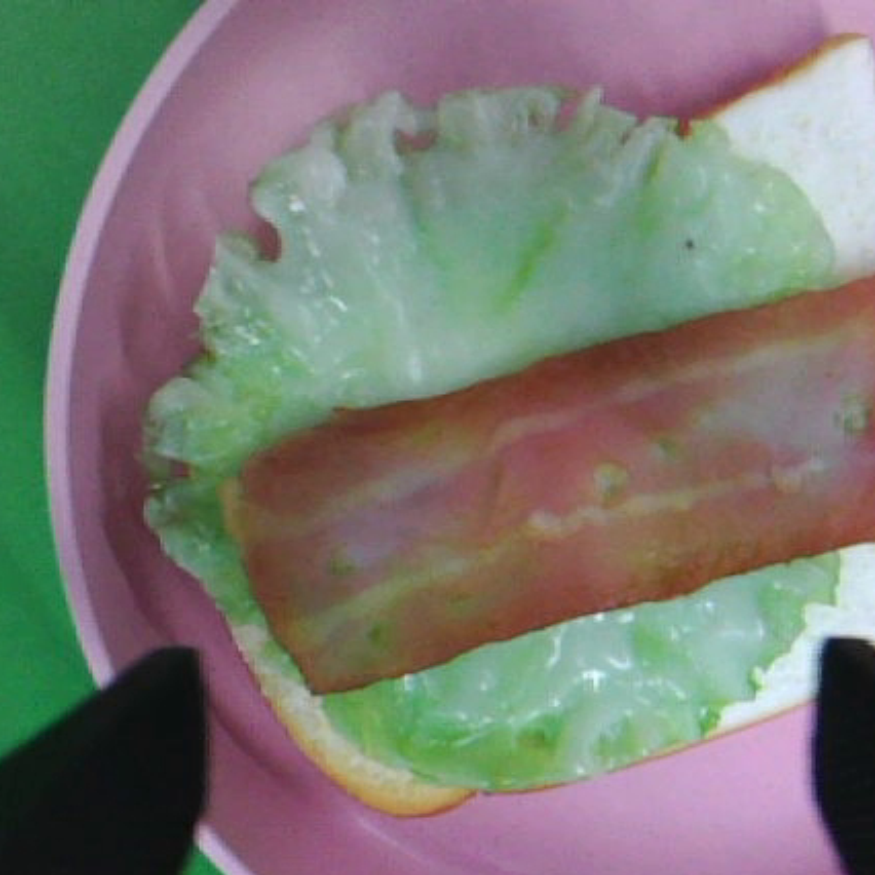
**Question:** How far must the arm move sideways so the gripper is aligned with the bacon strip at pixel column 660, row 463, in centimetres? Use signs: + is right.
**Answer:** 2.5

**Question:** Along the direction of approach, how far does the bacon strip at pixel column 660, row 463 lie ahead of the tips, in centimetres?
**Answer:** 4.9

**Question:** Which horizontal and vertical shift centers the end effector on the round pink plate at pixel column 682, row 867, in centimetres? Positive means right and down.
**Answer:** 3.5, 7.3

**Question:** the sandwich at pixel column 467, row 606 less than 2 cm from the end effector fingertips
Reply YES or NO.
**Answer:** NO

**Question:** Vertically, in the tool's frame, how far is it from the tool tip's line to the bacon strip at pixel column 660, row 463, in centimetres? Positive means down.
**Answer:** -1.3

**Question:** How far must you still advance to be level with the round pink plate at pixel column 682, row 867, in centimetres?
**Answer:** 5.3

